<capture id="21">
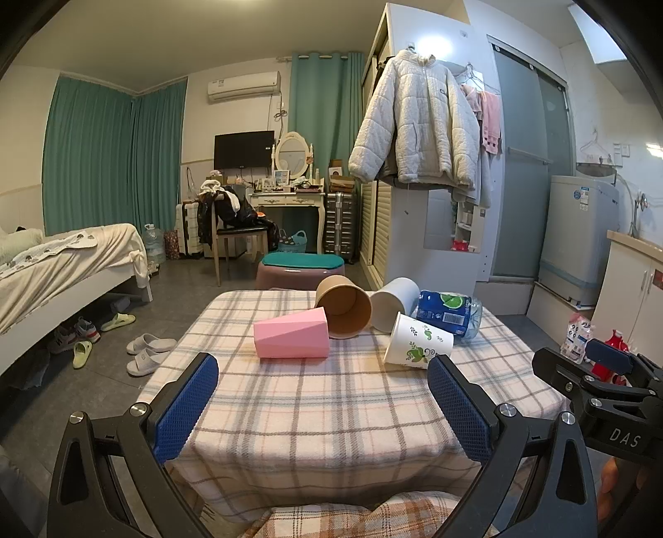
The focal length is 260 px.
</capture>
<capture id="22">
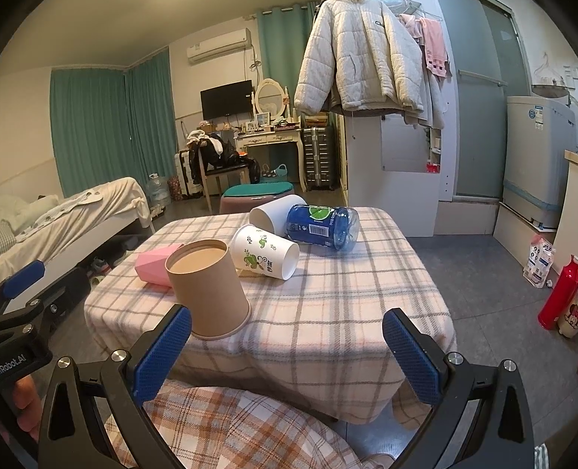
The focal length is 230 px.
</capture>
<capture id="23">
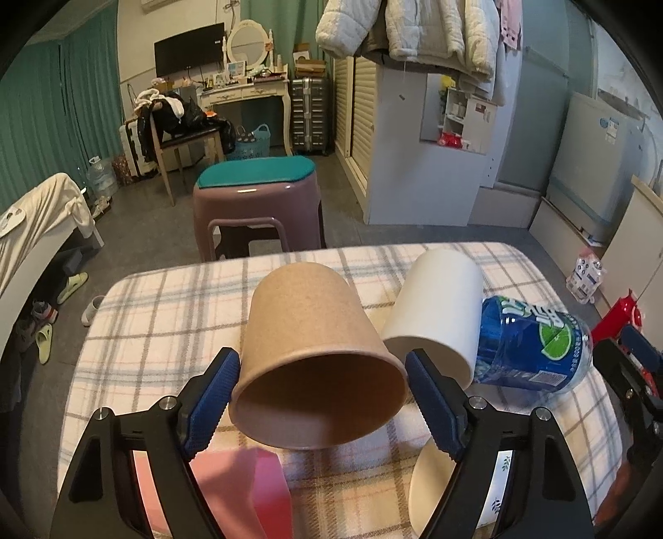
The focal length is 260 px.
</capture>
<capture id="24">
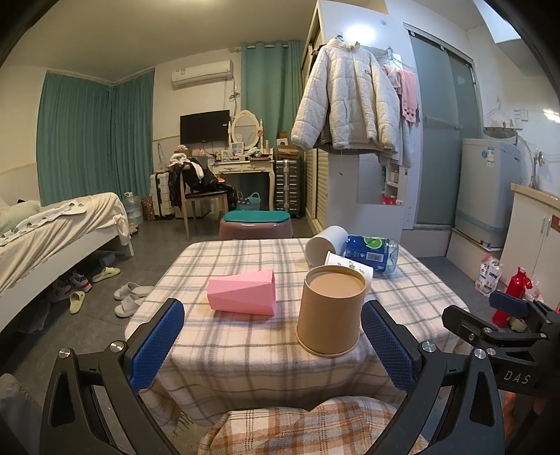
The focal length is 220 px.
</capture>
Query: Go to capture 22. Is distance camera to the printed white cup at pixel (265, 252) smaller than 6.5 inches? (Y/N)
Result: N.
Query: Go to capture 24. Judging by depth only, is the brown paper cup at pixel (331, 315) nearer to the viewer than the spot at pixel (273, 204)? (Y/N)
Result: Y.
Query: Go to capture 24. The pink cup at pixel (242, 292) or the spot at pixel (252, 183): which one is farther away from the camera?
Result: The spot at pixel (252, 183).
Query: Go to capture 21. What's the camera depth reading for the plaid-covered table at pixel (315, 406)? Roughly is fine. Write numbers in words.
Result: Ten inches.
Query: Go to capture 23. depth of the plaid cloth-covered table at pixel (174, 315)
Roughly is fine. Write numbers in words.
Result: Nine inches.
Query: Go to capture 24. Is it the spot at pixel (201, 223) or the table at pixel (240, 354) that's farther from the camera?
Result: The spot at pixel (201, 223).
